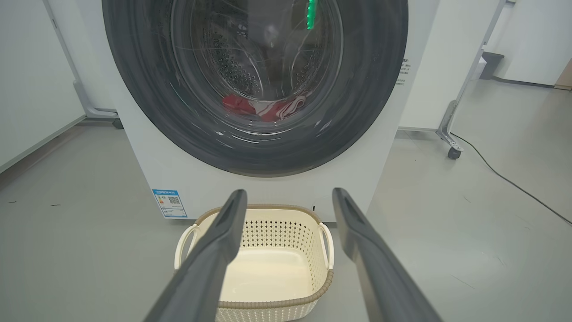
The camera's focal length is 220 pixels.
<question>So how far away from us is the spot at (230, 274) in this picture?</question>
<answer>520 mm.</answer>
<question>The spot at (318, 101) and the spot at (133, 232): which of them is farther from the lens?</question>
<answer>The spot at (133, 232).</answer>
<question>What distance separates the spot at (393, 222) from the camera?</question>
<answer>686 mm.</answer>
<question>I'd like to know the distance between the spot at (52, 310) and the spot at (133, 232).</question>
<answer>223 mm.</answer>
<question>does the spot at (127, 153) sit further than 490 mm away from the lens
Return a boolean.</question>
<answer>True</answer>
